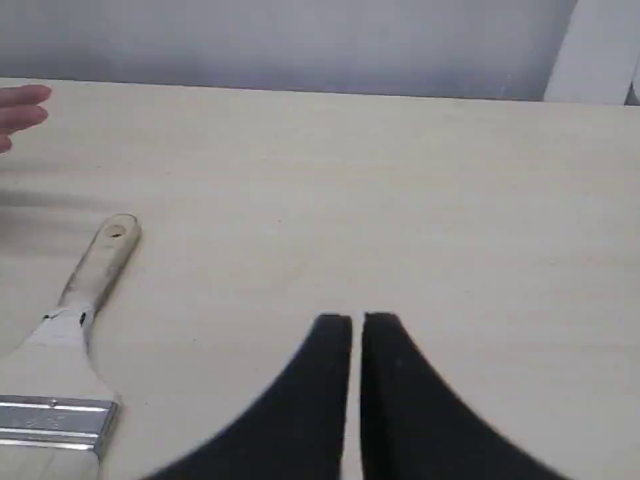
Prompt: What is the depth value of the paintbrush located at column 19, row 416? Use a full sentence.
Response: The paintbrush located at column 19, row 416 is at a depth of 30.6 cm.

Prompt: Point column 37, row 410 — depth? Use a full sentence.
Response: Judging by eye, point column 37, row 410 is 30.9 cm from the camera.

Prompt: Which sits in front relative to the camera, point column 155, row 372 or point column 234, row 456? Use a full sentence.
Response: Between point column 155, row 372 and point column 234, row 456, the one more in the foreground is point column 234, row 456.

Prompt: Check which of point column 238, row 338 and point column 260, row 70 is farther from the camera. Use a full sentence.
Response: Seen from the camera, of point column 238, row 338 and point column 260, row 70 the further one is point column 260, row 70.

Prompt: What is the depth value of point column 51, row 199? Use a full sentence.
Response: From the lens, point column 51, row 199 is about 46.9 cm away.

